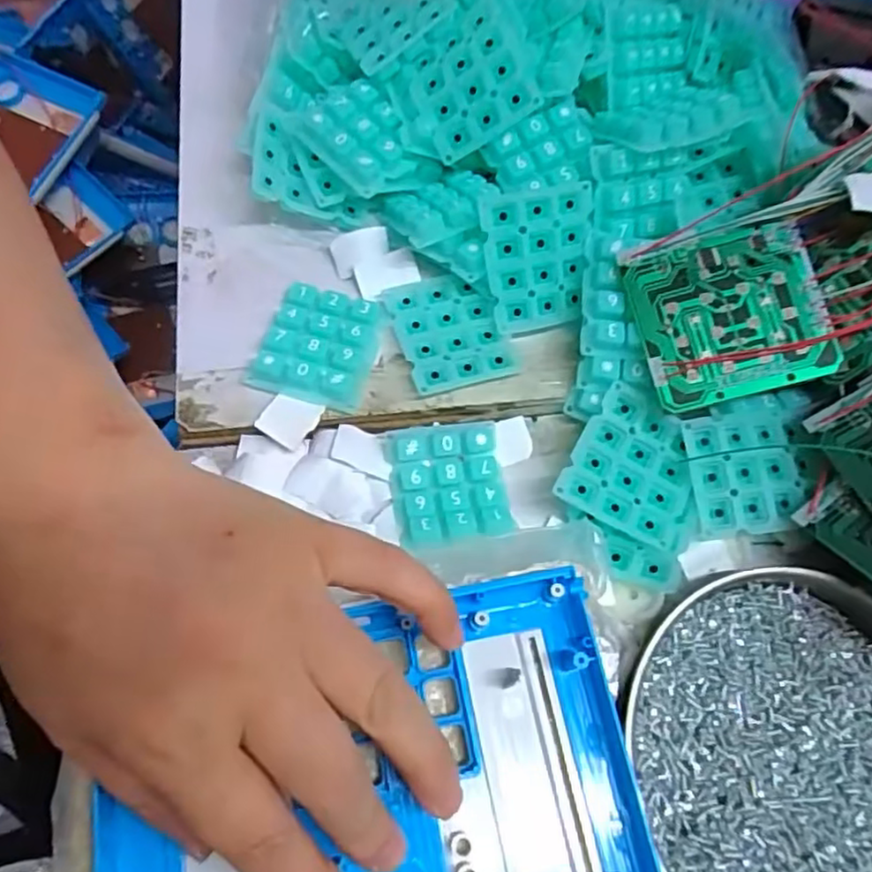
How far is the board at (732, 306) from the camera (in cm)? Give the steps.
Endpoints: (640, 339), (821, 292)
True size ≈ 7.7 cm
Size in the image = √((821 - 640)² + (339 - 292)²) = 187 px
Focal length ≈ 680 px
Depth = focal length × true size / size in the image = 680 × 7.7 / 187 = 28.0 cm
